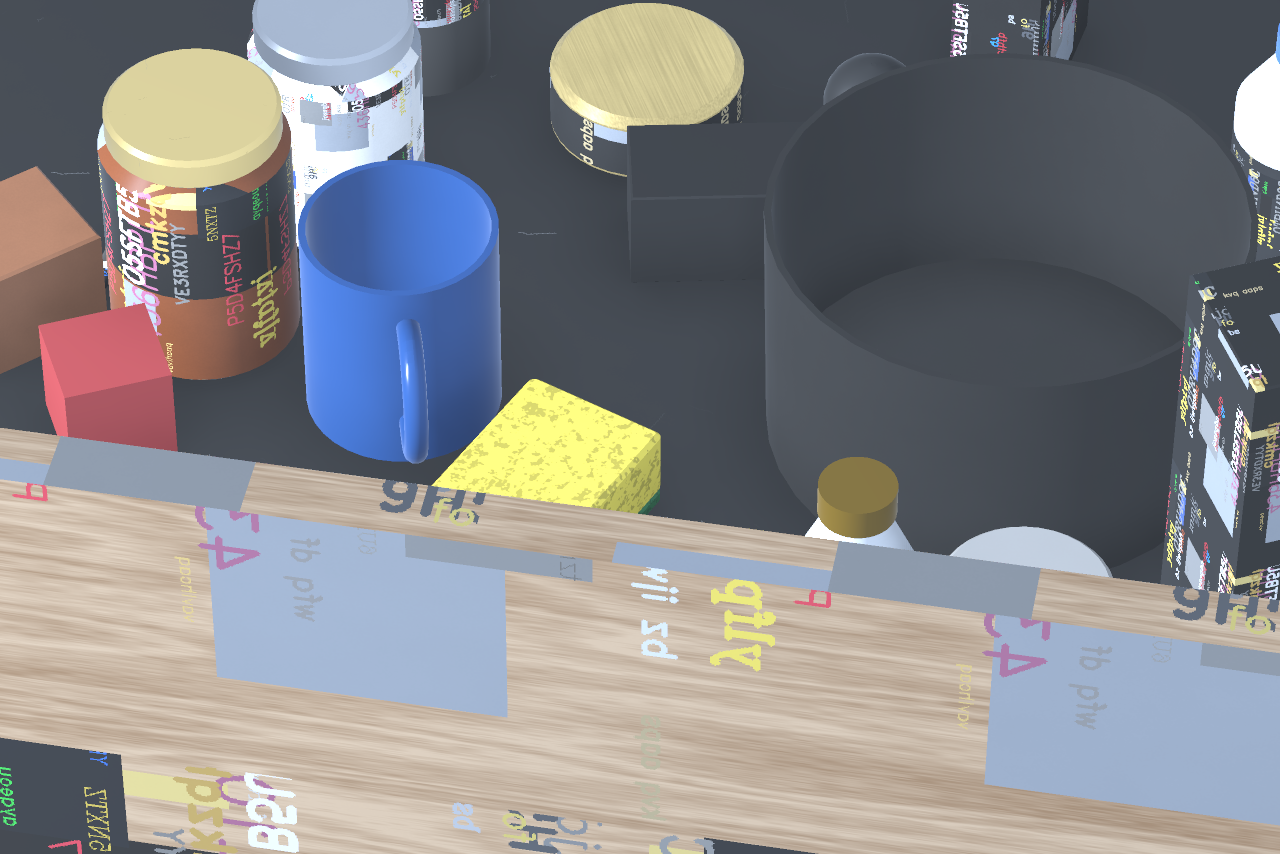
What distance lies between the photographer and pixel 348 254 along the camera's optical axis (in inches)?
95.83

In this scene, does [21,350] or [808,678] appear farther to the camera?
[21,350]

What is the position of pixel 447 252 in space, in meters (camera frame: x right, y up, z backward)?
(-0.080, 0.073, -2.437)

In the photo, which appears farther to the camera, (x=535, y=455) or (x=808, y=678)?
(x=535, y=455)

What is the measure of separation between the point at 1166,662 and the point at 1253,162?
33.77 inches

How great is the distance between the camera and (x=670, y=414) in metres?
2.439

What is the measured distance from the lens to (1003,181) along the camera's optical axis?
8.113 feet

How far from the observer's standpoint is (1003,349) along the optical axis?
2.462 m

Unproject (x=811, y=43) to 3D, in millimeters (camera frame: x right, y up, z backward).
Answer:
(77, 171, -2608)

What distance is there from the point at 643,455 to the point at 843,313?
5.90 inches

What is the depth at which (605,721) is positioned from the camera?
1665 mm

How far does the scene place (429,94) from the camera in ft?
8.469

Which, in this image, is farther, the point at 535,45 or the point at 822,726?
the point at 535,45

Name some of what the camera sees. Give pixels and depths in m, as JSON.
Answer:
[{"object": "can", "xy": [640, 78], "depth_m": 2.538}, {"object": "jar", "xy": [201, 209], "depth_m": 2.378}]

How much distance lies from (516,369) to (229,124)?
17.1 cm

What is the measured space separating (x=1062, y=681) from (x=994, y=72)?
84.2 cm

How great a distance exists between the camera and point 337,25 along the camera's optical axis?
2.445 metres

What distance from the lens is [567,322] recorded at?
97.60 inches
